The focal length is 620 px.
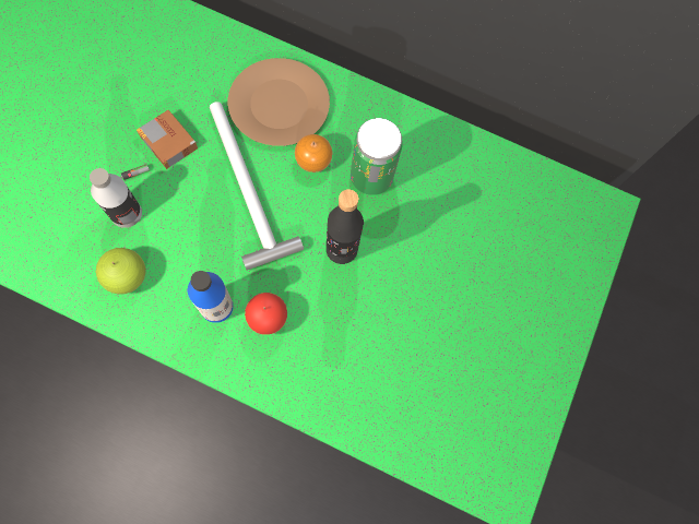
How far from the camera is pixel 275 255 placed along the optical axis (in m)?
1.119

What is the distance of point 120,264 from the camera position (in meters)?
1.044

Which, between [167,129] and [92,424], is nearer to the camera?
[167,129]

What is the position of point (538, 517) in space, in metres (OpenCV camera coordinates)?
(0.519, 0.702, 1.684)

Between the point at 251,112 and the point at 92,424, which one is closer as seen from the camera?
the point at 251,112

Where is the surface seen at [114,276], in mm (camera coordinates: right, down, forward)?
(-395, 24, 1040)

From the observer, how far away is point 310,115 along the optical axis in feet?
4.029

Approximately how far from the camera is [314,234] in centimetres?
115.9

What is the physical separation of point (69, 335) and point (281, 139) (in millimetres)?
980

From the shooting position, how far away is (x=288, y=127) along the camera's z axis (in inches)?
48.10

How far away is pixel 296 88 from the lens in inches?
49.21

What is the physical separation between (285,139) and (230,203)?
16.7 centimetres

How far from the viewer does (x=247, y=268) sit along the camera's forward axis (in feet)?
3.648

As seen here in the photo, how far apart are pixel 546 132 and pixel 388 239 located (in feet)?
1.673

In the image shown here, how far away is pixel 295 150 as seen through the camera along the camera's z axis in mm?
1163

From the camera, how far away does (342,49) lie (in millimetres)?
1464

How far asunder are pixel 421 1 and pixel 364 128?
13.48 inches

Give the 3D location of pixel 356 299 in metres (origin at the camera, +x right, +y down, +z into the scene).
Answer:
(0.013, 0.068, 1.124)

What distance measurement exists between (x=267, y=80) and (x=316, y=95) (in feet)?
0.348

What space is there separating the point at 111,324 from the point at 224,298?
230 millimetres
